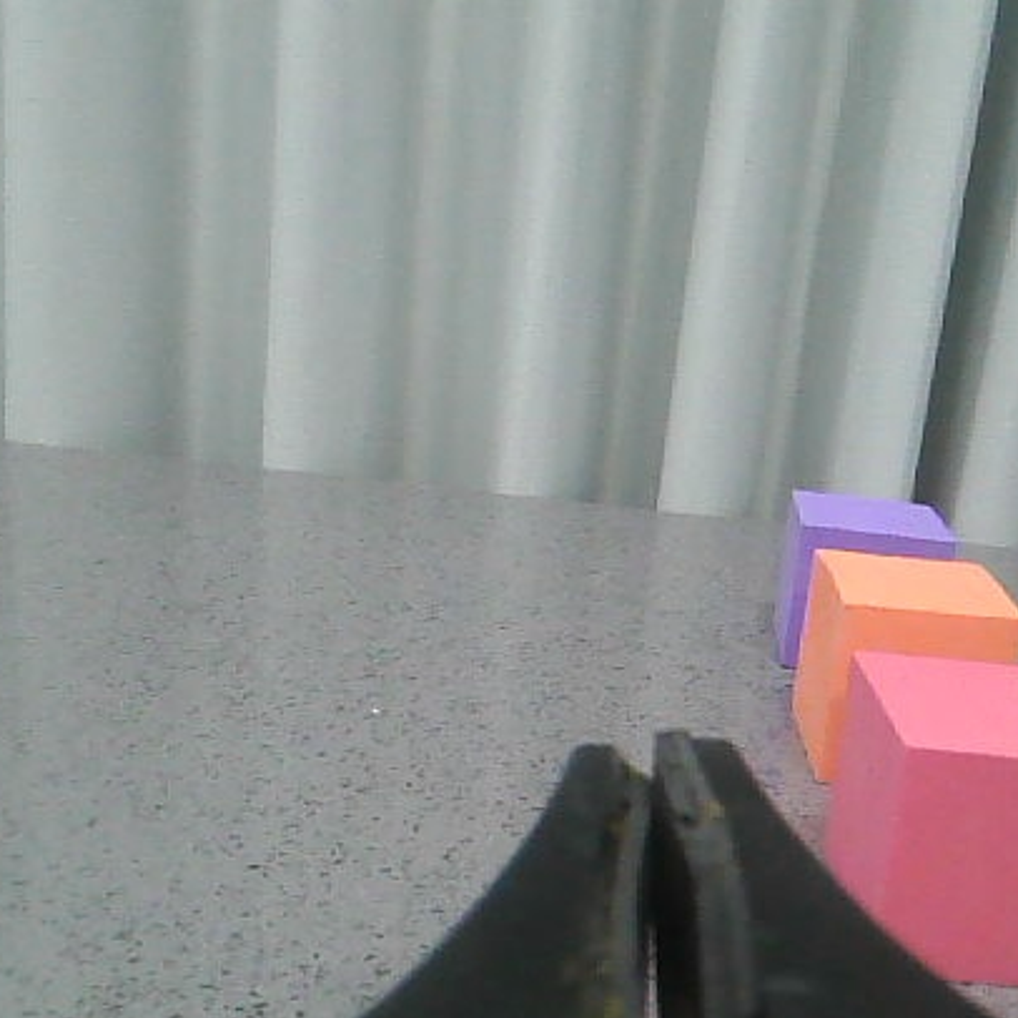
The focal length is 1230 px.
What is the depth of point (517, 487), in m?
0.720
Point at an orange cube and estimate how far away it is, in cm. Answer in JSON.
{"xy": [903, 605], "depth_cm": 38.5}
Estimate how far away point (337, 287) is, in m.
0.692
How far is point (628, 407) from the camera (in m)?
0.741
